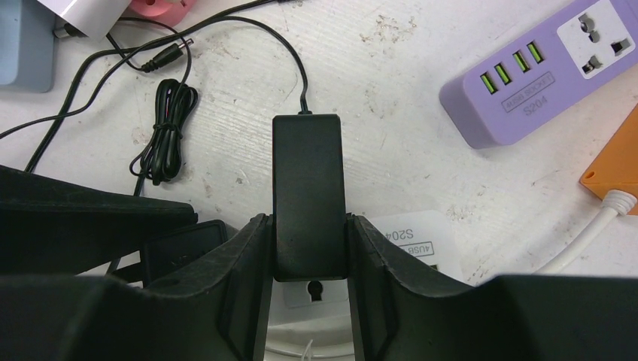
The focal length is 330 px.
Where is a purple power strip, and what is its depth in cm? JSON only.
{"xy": [497, 110], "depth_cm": 18.1}
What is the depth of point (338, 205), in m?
0.133
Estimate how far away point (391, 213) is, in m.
0.210
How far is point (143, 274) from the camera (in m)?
0.128
